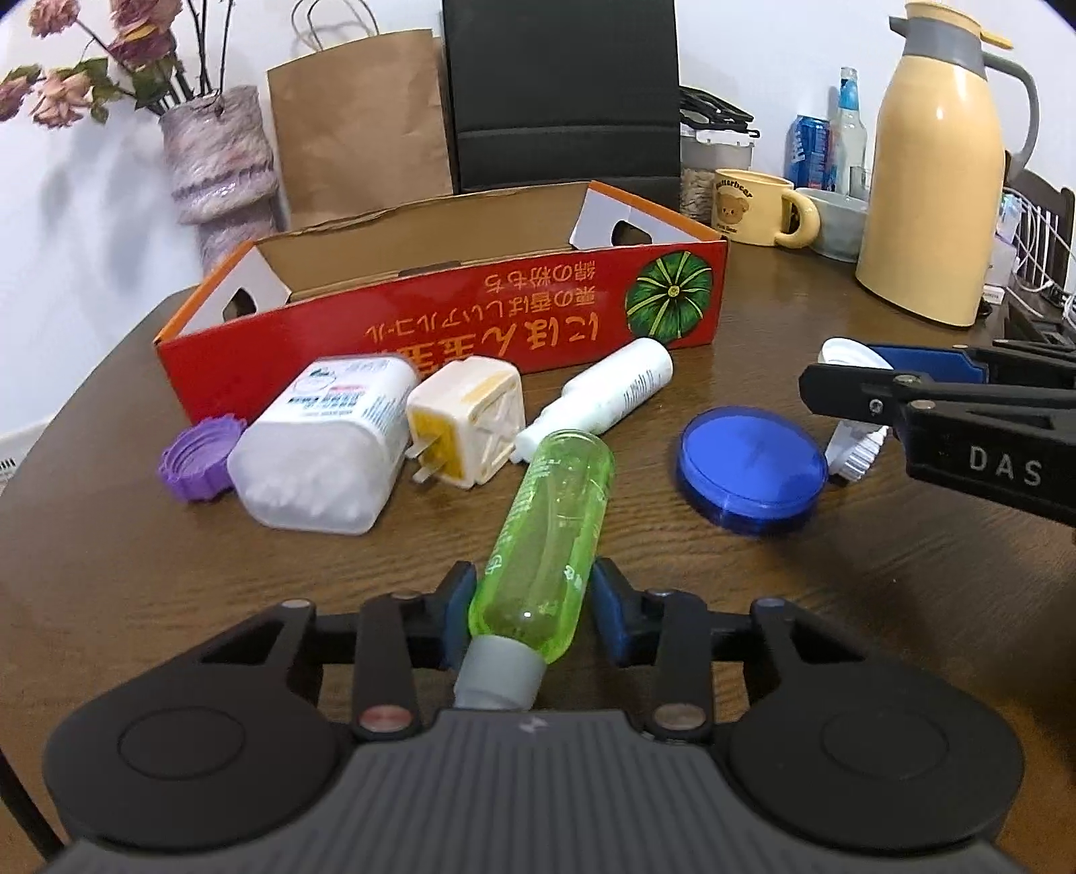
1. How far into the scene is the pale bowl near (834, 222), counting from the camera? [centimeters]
44.1 centimeters
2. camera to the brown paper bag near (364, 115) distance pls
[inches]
18.0 inches
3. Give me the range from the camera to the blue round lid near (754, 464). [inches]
7.7 inches
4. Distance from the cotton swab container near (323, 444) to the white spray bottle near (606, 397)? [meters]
0.123 meters
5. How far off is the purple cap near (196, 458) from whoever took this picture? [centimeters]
21.6 centimeters
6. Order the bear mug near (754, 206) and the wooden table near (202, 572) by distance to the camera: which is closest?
The wooden table
